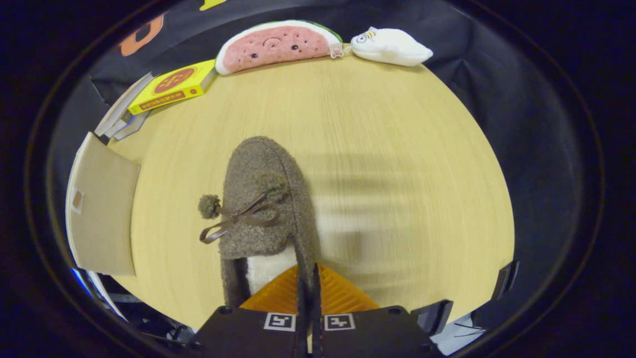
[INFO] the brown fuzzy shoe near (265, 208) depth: 141 millimeters
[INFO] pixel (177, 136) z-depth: 256 millimeters
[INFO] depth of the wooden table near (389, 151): 229 millimeters
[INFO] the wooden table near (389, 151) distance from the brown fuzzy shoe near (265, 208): 180 millimeters
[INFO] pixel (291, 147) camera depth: 231 millimeters
